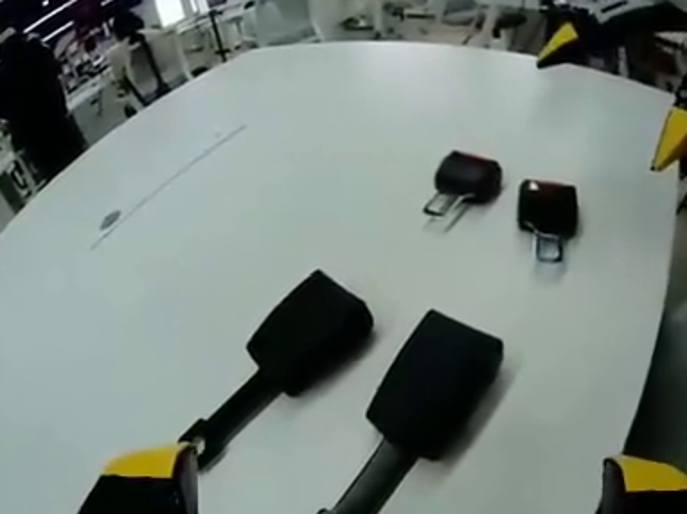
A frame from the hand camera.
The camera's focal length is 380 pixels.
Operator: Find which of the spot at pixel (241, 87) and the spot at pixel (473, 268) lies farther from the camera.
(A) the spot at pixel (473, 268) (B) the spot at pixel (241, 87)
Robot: B
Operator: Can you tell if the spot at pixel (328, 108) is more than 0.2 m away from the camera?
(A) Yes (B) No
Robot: A
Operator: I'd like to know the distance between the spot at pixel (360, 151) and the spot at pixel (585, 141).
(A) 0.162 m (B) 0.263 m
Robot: B
